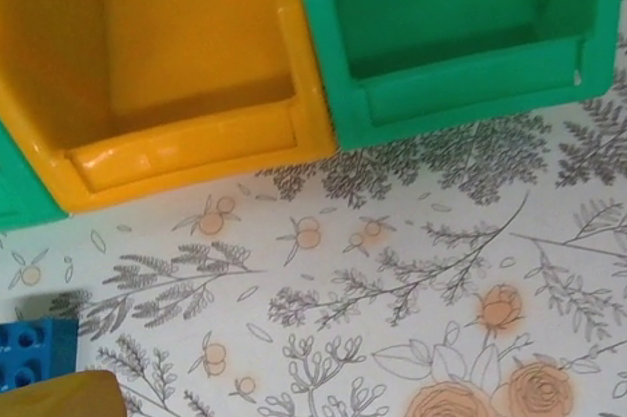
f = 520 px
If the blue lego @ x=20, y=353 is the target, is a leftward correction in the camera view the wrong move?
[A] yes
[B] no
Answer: [B]
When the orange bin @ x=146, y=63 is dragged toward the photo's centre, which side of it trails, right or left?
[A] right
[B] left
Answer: [B]
